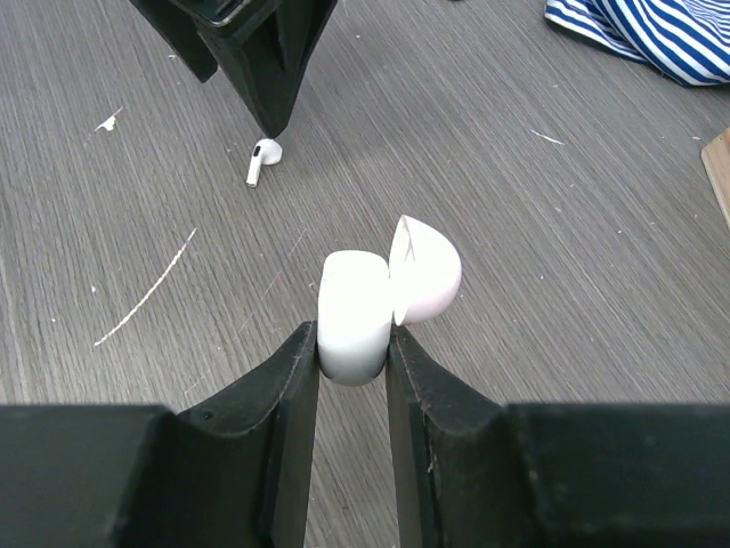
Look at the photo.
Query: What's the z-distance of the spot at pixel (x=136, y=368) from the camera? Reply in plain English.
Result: The spot at pixel (x=136, y=368) sits about 21.7 centimetres away.
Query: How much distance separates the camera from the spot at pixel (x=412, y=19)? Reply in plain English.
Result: Maybe 35.2 centimetres.
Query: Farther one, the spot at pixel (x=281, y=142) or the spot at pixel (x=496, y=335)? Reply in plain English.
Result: I'd go with the spot at pixel (x=281, y=142).
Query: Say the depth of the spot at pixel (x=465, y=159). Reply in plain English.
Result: About 29.8 centimetres from the camera.
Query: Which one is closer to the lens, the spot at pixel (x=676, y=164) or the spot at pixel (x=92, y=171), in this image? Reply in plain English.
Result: It looks like the spot at pixel (x=92, y=171) is nearer.
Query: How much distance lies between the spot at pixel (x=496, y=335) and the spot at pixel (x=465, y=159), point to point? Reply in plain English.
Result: 12.2 centimetres
